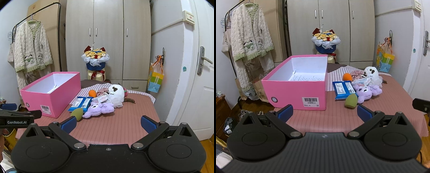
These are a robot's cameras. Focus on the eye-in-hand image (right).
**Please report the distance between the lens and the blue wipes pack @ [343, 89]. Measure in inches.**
It's about 14.6 in away.

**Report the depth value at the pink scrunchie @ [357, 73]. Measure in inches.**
Its depth is about 18.6 in.

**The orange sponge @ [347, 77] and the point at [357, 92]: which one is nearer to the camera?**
the point at [357, 92]

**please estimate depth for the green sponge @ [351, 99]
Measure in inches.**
The depth is 12.0 in.

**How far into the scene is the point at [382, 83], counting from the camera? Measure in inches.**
Somewhere near 17.5 in.

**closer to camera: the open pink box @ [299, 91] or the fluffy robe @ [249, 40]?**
The open pink box is in front.

